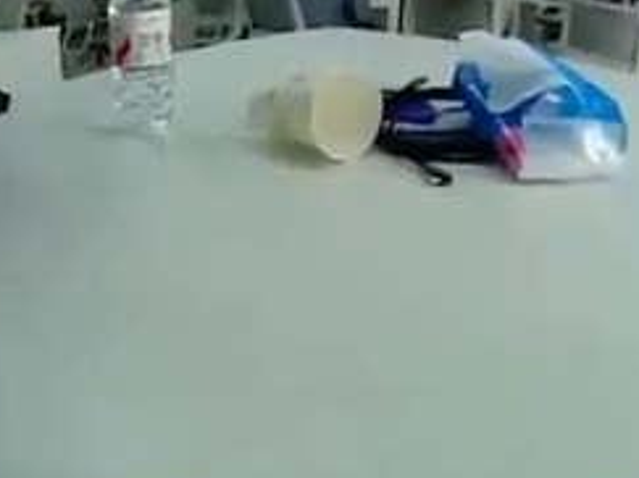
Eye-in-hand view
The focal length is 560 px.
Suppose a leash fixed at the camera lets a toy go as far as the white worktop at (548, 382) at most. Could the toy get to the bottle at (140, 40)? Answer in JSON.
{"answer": "no"}
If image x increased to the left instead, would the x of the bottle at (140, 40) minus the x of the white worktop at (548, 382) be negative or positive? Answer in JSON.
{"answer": "positive"}
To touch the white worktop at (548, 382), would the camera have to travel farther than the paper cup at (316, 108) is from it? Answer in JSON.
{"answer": "no"}
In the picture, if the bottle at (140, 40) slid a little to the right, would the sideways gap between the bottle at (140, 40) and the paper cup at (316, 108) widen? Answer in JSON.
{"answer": "no"}
